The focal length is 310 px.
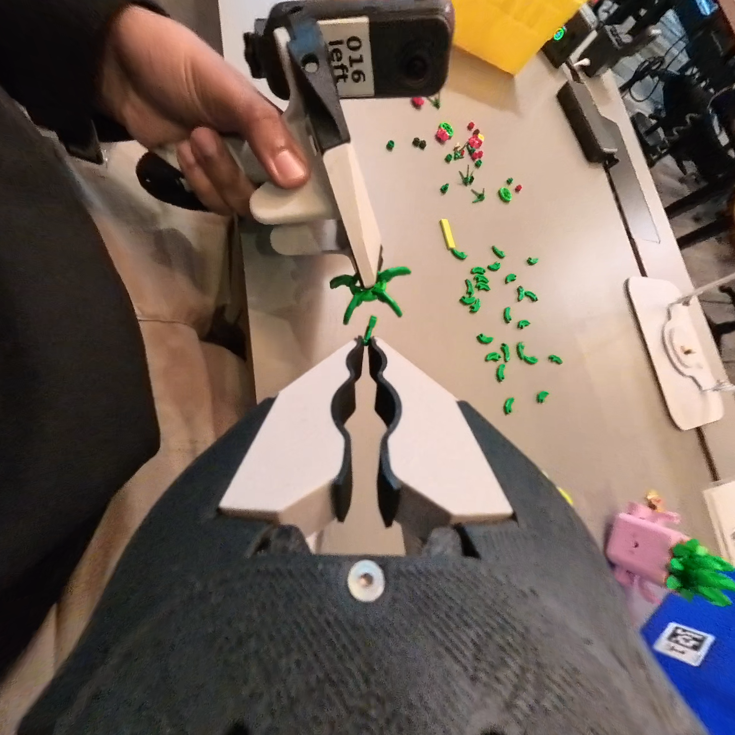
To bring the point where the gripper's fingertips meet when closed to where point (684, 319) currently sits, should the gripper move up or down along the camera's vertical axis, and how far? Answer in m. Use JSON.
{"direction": "up", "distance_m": 0.062}

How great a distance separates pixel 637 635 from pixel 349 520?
0.18 m

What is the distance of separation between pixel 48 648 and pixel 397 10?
0.39 metres

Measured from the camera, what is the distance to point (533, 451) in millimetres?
295

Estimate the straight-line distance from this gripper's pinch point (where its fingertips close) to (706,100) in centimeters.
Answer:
215.3

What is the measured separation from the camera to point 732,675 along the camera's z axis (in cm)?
23.3

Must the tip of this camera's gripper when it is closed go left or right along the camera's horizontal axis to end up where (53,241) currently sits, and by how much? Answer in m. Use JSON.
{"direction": "left", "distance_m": 0.150}

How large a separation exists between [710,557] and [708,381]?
357 mm

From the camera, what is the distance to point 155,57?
6.12 inches

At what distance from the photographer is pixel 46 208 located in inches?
5.88

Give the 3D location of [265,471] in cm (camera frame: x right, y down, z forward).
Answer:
(-2.4, 2.4, 7.2)

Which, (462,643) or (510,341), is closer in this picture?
(462,643)

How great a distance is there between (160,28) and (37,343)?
0.544ft

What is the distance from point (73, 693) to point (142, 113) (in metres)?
0.25

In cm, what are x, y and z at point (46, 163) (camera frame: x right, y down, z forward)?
(-16.5, -10.5, 15.9)

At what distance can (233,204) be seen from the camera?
0.18m

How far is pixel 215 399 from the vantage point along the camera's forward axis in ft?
0.75

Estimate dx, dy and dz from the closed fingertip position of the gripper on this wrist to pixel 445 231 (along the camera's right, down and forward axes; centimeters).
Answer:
(7.9, -12.3, 15.9)

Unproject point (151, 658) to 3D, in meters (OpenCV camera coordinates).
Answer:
(-0.029, 0.040, 0.042)

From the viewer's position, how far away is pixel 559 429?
0.32 m

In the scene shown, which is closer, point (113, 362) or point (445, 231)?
point (113, 362)

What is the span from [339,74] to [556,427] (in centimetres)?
34.9

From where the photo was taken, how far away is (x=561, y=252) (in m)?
0.40

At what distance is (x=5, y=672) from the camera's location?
14.7 cm

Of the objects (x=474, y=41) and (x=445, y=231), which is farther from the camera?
(x=474, y=41)

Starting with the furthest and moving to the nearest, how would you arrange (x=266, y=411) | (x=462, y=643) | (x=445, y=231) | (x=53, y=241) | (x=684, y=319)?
(x=684, y=319), (x=445, y=231), (x=53, y=241), (x=266, y=411), (x=462, y=643)

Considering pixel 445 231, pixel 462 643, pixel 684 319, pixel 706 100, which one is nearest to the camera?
pixel 462 643
